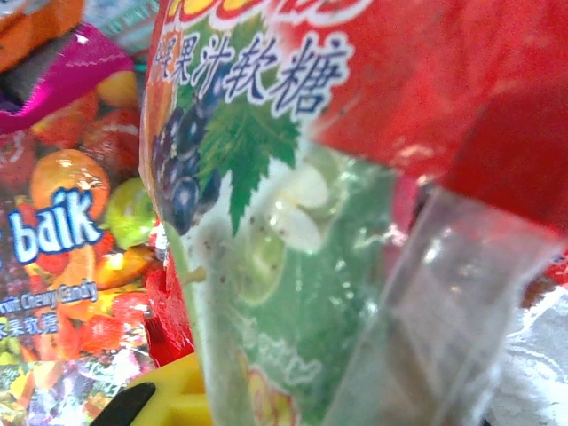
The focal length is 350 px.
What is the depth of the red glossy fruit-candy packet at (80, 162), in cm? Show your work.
True size ≈ 17.6 cm
Opposite edges: (80, 27), (80, 356)
Size in pixels = 356 - 27 = 329 px
Depth = focal length * true size / size in pixels = 350 * 17.6 / 329 = 18.7 cm
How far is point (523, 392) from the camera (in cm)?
16.8
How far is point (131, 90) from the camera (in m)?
0.19
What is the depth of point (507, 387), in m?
0.17
